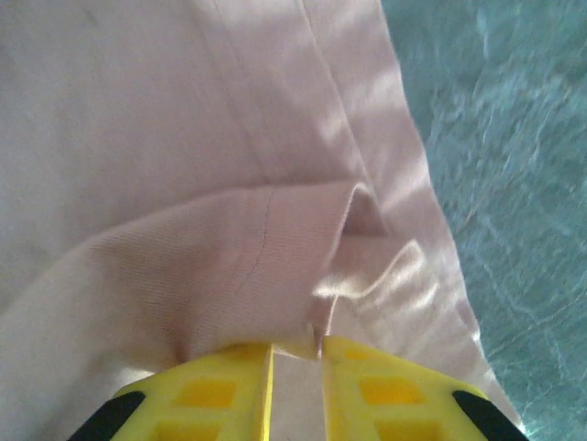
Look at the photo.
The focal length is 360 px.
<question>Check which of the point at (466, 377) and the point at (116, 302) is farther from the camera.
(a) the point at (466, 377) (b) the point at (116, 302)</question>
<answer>(a)</answer>
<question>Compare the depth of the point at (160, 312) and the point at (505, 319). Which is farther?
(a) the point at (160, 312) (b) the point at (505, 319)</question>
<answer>(b)</answer>
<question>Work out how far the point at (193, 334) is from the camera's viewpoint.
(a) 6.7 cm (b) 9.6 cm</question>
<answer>(b)</answer>
